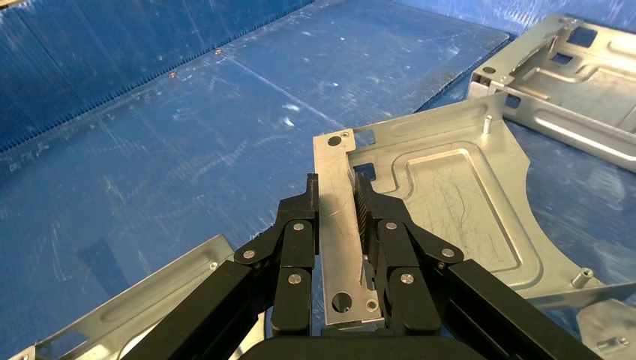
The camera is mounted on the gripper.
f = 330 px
Operator: How much further from the lens than the point at (370, 222) is the point at (20, 52)? Report lengths in centimeters. Leave out the unit.
Robot: 12.1
Operator: Is the point at (511, 311) set back farther from the camera than the point at (619, 99)?
Robot: No
Operator: How far away does the point at (411, 46) sit from the point where this was shot? Report lengths in centimeters. Leave out the unit.
Robot: 29.8
Operator: Please determine how far apart the point at (380, 233) and the point at (20, 52) are. Report lengths in centimeters. Leave out the unit.
Robot: 31.5
Operator: When you look at this picture and think about how far things are from the camera, which would you say is nearer, the point at (380, 233) or the point at (256, 207)?
Robot: point at (380, 233)
Operator: Estimate how far the point at (511, 311) lies from the point at (619, 99) in the physical scene. Report lengths in centimeters. Leave out the unit.
Robot: 22.6
